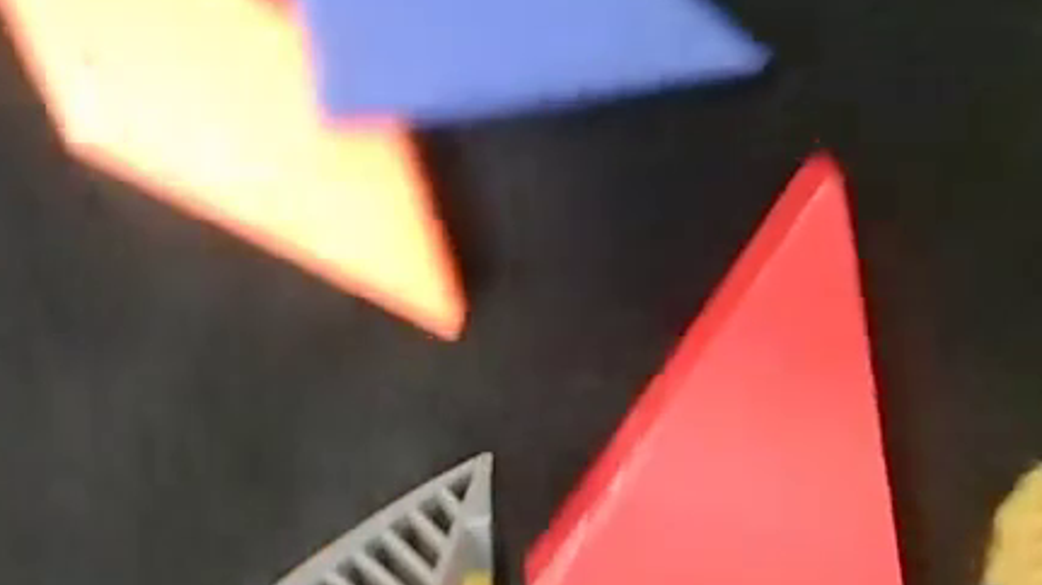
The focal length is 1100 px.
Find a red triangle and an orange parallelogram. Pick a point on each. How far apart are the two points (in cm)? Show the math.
Red triangle: pixel (724, 552), depth ≈ 14.0 cm
Orange parallelogram: pixel (160, 47), depth ≈ 11.5 cm
Gap in the image plane ≈ 8.5 cm
Depth gap = 14.0 - 11.5 = 2.5 cm
Distance = √(gap in the image plane² + depth gap²) = √(8.5² + 2.5²) = 8.9 cm
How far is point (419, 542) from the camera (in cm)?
11.3
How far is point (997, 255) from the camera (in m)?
0.134
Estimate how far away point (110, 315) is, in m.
0.141
